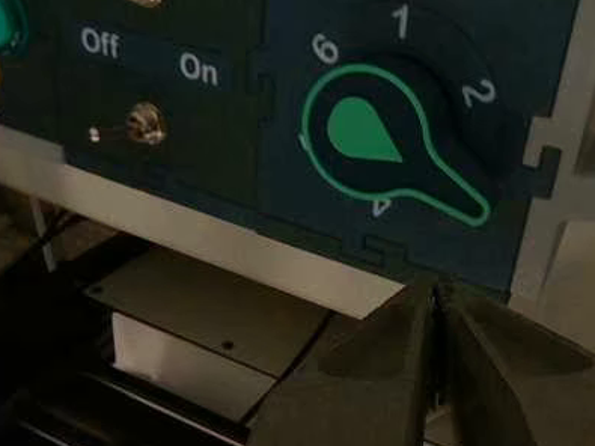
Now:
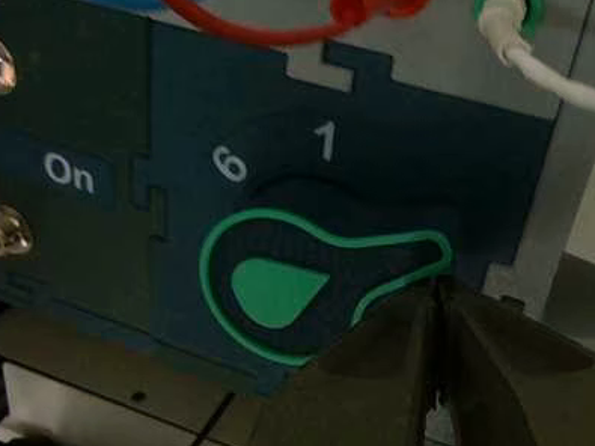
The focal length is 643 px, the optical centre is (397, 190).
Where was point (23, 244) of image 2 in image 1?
[159, 135]
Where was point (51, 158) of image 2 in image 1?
[186, 58]
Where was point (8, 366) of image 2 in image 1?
[116, 317]
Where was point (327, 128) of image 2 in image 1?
[402, 11]
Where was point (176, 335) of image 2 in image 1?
[278, 206]
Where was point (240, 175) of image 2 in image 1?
[333, 58]
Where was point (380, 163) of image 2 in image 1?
[443, 37]
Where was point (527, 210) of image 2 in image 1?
[561, 67]
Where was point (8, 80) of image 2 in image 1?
out of view
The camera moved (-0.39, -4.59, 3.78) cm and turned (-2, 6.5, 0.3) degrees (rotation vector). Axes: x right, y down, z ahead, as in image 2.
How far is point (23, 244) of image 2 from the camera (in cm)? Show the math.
Same point in image 1: (159, 135)
Lens distortion: small
Without the rotation = (159, 135) rotated by (2, -6.5, -0.3) degrees = (71, 110)
Parallax in y = 110 - 244 = -134 px
Pixels from centre = 110 - 190 = -80 px
Depth = (focal length * move down - pixels from centre * move ahead) / parallax = (643 * (-4.59) - (-80) * 3.78) / (-134) = (-2951.37 - (-302.4)) / (-134) = -2648.97 / (-134) = 19.8 cm
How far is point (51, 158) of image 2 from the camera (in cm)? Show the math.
Same point in image 1: (186, 58)
Lens distortion: small
Without the rotation = (186, 58) rotated by (2, -6.5, -0.3) degrees = (99, 29)
Parallax in y = 29 - 158 = -129 px
Pixels from centre = 29 - 190 = -161 px
Depth = (focal length * move down - pixels from centre * move ahead) / parallax = (643 * (-4.59) - (-161) * 3.78) / (-129) = (-2951.37 - (-608.58)) / (-129) = -2342.79 / (-129) = 18.2 cm
